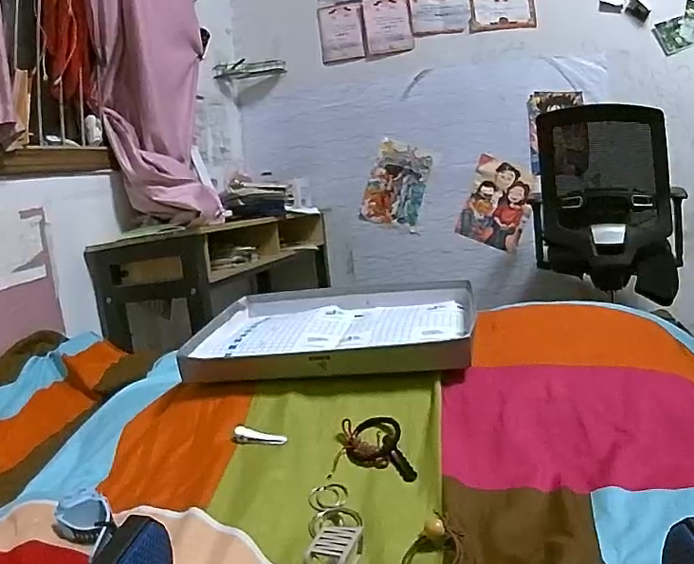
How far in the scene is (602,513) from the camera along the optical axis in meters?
0.421

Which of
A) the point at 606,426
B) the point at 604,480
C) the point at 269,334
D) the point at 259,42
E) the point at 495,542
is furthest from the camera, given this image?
the point at 259,42

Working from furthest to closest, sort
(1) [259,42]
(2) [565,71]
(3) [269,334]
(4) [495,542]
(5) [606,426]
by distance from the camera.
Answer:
(1) [259,42]
(2) [565,71]
(3) [269,334]
(5) [606,426]
(4) [495,542]

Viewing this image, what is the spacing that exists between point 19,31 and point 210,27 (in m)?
1.157

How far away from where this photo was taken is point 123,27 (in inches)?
65.80

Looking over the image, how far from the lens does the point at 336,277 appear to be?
2.648m

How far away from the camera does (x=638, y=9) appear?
211.3cm

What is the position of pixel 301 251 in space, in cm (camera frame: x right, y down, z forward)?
(-17.6, -11.7, 223.2)

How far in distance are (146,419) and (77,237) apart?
1.050 metres

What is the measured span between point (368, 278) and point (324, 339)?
1.886 meters

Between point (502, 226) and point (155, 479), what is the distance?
2.104 metres

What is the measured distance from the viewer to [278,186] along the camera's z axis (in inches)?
86.75

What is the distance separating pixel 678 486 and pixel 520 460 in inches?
5.93

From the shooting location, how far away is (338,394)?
620 millimetres

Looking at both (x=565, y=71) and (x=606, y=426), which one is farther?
(x=565, y=71)

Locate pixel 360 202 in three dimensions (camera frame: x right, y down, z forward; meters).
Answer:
(0.057, -0.353, 2.572)

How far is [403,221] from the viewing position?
253.5 cm

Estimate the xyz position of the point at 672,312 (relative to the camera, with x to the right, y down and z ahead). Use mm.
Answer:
(1420, 104, 2274)

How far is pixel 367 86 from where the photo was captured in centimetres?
248.4

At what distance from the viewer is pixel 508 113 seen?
234.5 cm

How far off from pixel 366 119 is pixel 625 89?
1.129 meters

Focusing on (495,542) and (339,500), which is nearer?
(495,542)
